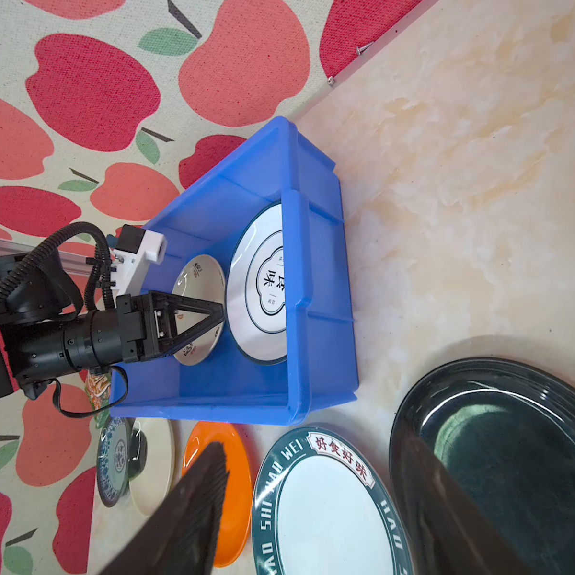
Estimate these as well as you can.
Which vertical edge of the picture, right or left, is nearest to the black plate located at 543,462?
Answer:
right
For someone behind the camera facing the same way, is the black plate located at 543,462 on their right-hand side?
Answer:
yes
